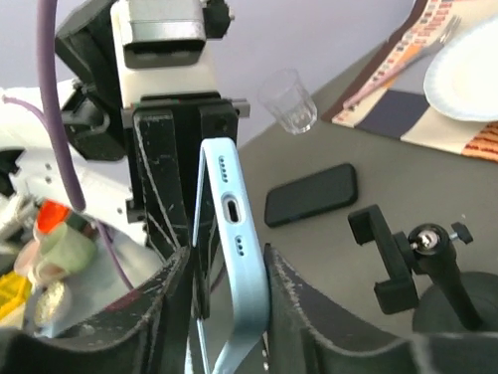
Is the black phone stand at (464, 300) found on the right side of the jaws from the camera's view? yes
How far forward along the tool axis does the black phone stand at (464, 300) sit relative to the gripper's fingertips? approx. 6.3 centimeters
